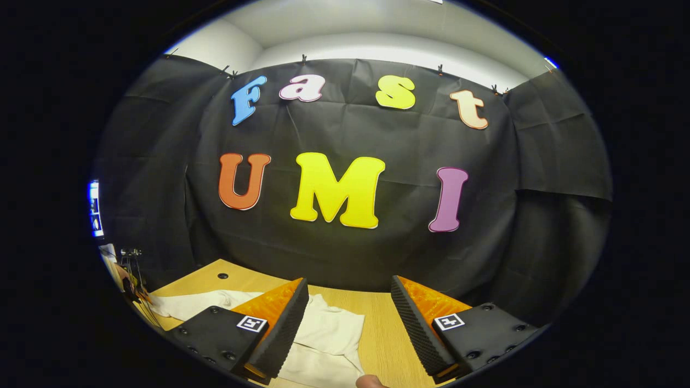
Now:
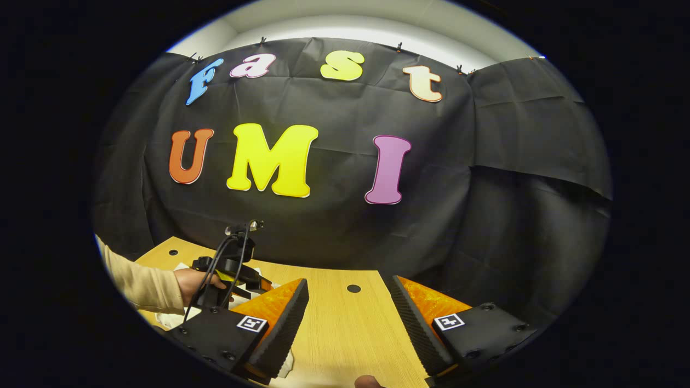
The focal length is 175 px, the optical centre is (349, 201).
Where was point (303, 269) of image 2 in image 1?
[363, 293]
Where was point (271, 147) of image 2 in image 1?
[338, 179]
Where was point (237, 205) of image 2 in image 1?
[302, 234]
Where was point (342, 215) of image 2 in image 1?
[407, 243]
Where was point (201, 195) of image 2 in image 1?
[258, 222]
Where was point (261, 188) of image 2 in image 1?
[328, 219]
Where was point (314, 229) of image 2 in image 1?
[381, 257]
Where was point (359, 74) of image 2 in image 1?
[413, 102]
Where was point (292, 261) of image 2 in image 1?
[358, 288]
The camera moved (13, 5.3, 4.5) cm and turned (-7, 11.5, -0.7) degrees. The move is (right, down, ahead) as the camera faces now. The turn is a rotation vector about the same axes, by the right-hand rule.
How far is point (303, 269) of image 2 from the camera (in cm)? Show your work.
Match in image 1: (363, 293)
Lens distortion: too large to triangulate
Depth by eye ≈ 71.2 cm
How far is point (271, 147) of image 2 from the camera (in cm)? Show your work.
Match in image 1: (338, 179)
Lens distortion: too large to triangulate
Depth by eye ≈ 61.8 cm
